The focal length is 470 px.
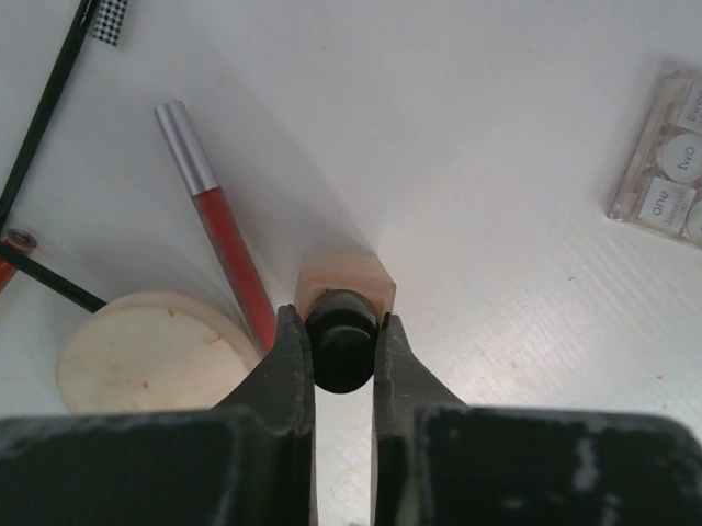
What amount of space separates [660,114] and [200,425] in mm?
229

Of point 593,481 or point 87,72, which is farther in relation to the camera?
point 87,72

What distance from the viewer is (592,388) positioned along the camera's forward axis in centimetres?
22.1

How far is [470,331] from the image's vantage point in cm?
21.8

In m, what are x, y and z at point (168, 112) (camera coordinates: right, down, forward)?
(-0.077, -0.064, 0.199)

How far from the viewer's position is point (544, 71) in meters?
0.200

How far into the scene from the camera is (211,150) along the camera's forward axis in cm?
20.8

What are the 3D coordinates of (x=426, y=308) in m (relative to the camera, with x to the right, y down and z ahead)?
(0.035, 0.021, 0.217)

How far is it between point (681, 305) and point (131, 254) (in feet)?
0.834

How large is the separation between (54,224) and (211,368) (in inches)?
3.96

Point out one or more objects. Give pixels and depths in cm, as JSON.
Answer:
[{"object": "round compact", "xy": [156, 351], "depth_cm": 19.7}, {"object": "red lip tube", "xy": [221, 235], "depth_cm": 20.4}, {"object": "small beige bottle", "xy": [346, 287], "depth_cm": 14.7}]

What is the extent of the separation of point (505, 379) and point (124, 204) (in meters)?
0.193

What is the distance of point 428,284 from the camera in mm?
215

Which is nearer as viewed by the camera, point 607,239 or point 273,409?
point 273,409

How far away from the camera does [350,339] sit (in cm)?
11.7

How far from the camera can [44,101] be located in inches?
8.04

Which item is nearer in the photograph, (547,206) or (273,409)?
(273,409)

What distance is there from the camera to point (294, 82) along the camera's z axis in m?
0.203
